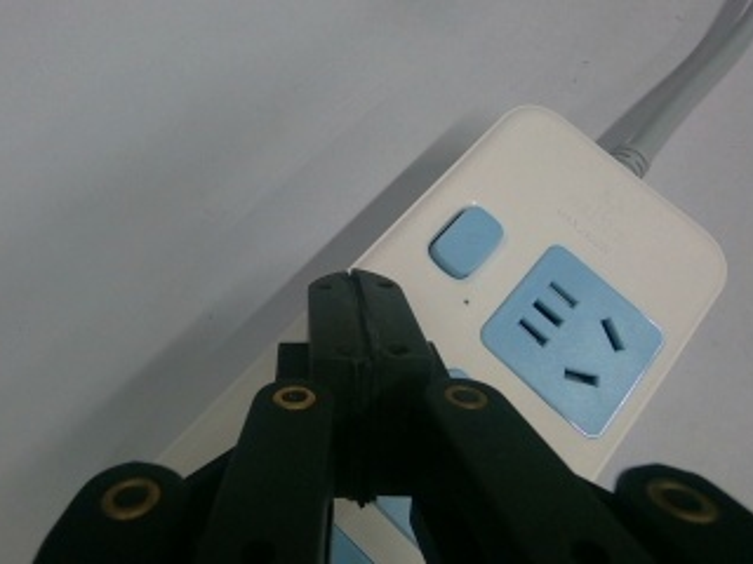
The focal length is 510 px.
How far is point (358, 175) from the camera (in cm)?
15.8
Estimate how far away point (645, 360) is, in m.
0.116
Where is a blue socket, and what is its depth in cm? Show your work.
Location: (572, 337)
Edge pixels: (513, 290), (632, 389)
Apparent size = √((632 − 513)² + (389 − 290)²) = 155 px
True size ≈ 3.4 cm
Distance from the camera = focal length × true size / apparent size = 510 × 3.4 / 155 = 11.2 cm
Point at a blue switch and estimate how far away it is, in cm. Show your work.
Location: (467, 240)
Edge pixels: (448, 224), (483, 259)
Apparent size = √((483 − 448)² + (259 − 224)²) = 49 px
True size ≈ 1.2 cm
Distance from the camera = focal length × true size / apparent size = 510 × 1.2 / 49 = 12.5 cm
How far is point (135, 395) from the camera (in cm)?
13.2
